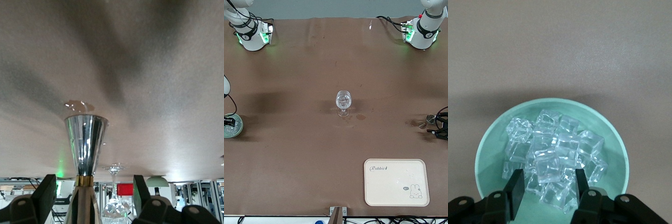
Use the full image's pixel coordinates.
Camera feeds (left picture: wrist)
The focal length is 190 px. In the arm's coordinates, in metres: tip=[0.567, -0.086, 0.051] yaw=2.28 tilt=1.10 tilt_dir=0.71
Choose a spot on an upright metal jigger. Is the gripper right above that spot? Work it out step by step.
Upright metal jigger: pixel (86, 143)
Spot straight below the gripper: (94, 183)
Gap right in the image ~ -0.007 m
Gap up in the image ~ 0.012 m
Image right, in the arm's axes = (cos(yaw), sin(yaw)) = (cos(2.28), sin(2.28)) = (-0.651, 0.759)
Image up, in the arm's axes = (-sin(yaw), cos(yaw)) = (-0.759, -0.651)
Move = gap right * image right + gap up * image up = -0.007 * (-0.651, 0.759) + 0.012 * (-0.759, -0.651) = (-0.005, -0.013) m
Target = tip + move = (0.567, -0.086) + (-0.005, -0.013) = (0.562, -0.099) m
Length of the move = sqrt((-0.005)**2 + (-0.013)**2) = 0.014 m
Lined up (within 0.02 m)? 0.014 < 0.02, so yes
